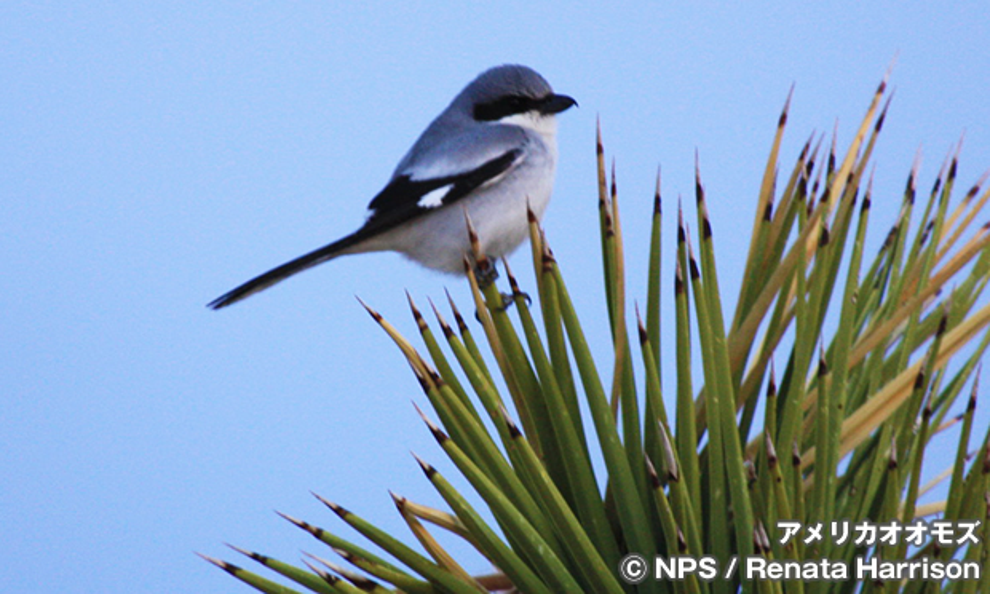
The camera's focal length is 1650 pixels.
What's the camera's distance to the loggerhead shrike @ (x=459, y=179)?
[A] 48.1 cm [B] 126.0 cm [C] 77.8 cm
[C] 77.8 cm
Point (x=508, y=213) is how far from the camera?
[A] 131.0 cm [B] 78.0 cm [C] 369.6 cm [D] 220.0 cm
[B] 78.0 cm
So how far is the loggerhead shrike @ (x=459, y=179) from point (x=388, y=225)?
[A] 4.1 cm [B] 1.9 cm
[A] 4.1 cm
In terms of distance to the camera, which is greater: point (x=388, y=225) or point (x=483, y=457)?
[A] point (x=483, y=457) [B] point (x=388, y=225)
[B] point (x=388, y=225)
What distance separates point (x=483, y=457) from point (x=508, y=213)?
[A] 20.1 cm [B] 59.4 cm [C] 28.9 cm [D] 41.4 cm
[C] 28.9 cm
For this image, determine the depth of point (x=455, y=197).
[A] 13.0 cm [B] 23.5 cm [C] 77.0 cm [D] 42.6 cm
[C] 77.0 cm
